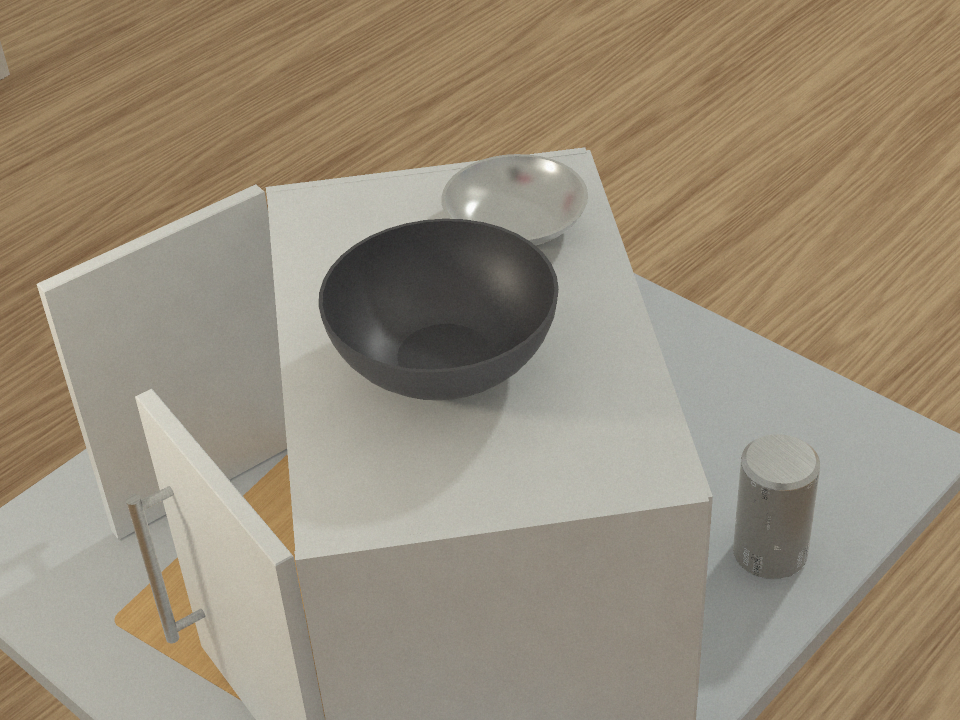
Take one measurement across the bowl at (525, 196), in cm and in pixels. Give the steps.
Actual size ≈ 11.2 cm
Endpoints: (455, 174), (581, 214)
Size in the image = √((581 − 455)² + (214 − 174)²) = 132 px
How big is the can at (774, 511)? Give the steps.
Actual size ≈ 13.2 cm
Endpoints: (767, 578), (783, 435)
Size in the image = √((783 − 767)² + (578 − 435)²) = 144 px
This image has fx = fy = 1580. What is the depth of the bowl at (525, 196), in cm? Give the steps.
Depth = focal length × actual size / size in the image = 1580 × 11.2 / 132 = 134.1 cm
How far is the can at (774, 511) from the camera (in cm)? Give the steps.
Depth = focal length × actual size / size in the image = 1580 × 13.2 / 144 = 144.8 cm
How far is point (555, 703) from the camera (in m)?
1.182
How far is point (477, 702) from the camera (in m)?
1.167
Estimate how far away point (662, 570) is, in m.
1.098
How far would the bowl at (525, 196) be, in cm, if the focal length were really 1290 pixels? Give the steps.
Depth = focal length × actual size / size in the image = 1290 × 11.2 / 132 = 109.5 cm
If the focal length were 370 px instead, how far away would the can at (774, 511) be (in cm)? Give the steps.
Depth = focal length × actual size / size in the image = 370 × 13.2 / 144 = 33.9 cm
